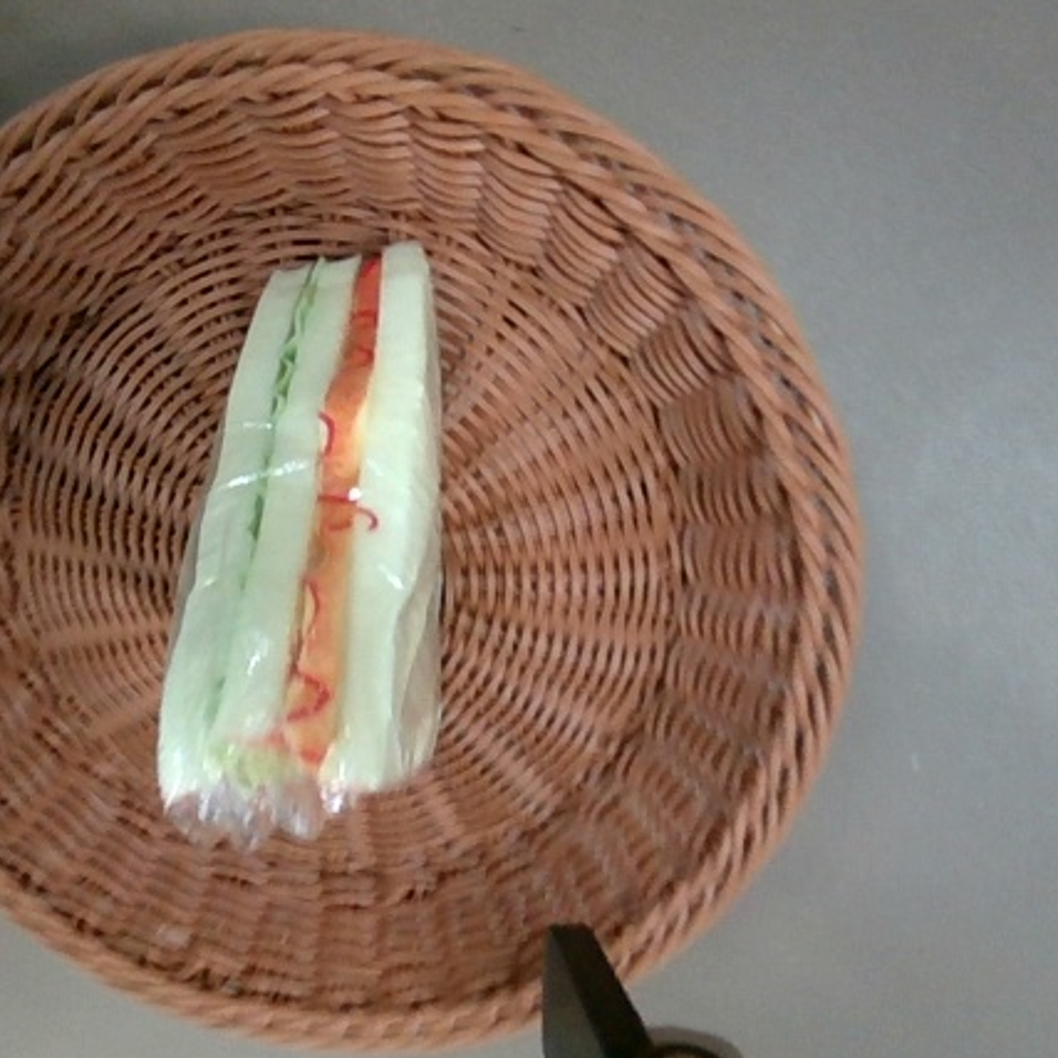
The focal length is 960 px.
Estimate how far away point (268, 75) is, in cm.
22.2
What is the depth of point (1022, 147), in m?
0.263
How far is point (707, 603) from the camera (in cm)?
27.4
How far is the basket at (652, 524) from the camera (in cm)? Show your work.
Physical size: about 27.2 cm
Edges: (338, 33), (338, 1046)
Size in the image = 1046 - 33 = 1013 px
Distance from the camera = focal length * physical size / size in the image = 960 * 27.2 / 1013 = 25.8 cm
